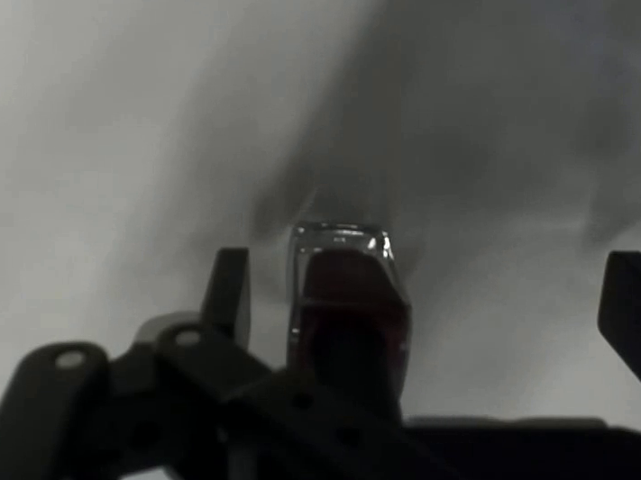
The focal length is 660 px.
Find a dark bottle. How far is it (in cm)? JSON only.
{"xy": [353, 285], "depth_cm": 15.2}
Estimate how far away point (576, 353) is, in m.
0.197
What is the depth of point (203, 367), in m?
0.107
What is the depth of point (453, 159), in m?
0.177
